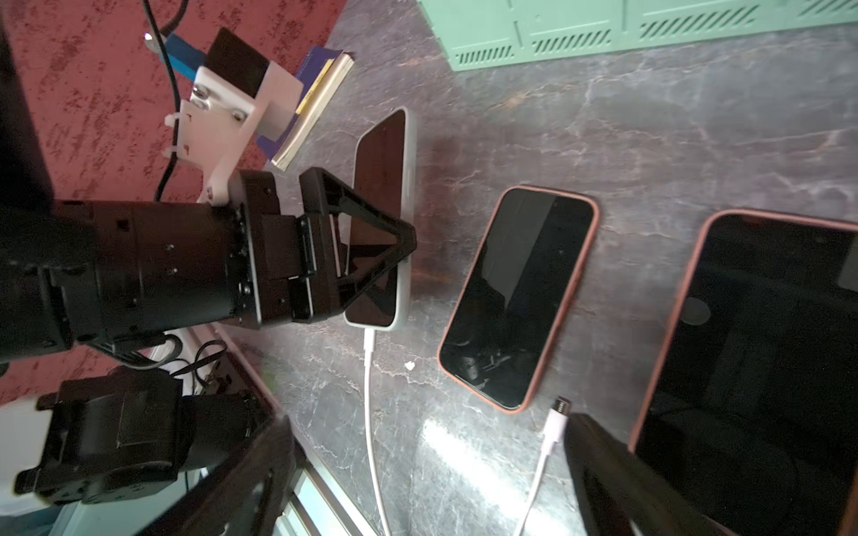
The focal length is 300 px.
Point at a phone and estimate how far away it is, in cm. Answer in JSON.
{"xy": [528, 265], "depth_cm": 22.3}
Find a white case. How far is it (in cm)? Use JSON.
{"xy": [409, 155], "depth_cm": 21.2}
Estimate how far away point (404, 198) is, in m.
0.207
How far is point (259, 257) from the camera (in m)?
0.130
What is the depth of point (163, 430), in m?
0.242
